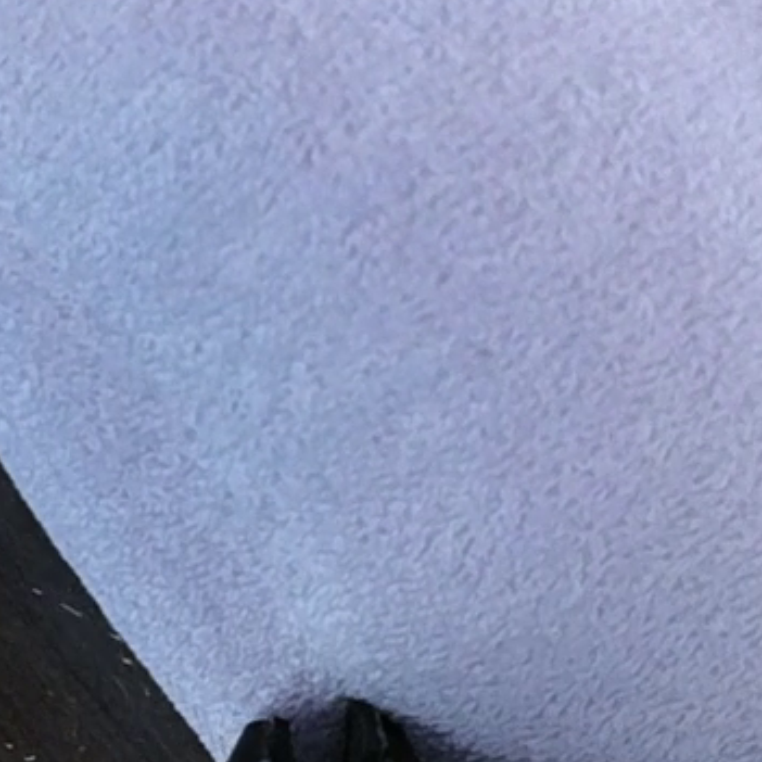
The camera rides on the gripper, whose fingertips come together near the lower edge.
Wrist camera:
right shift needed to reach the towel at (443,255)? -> Yes.
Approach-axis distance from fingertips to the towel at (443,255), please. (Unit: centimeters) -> 1.7 cm.
